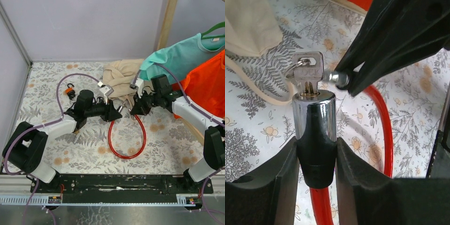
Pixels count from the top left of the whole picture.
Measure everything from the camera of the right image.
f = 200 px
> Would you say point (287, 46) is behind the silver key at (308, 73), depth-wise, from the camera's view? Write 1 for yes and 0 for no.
1
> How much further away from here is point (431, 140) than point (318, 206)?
10.8 inches
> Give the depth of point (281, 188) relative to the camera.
2.6 inches
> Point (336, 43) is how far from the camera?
14.0 inches
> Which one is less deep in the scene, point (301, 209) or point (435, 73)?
Point (301, 209)
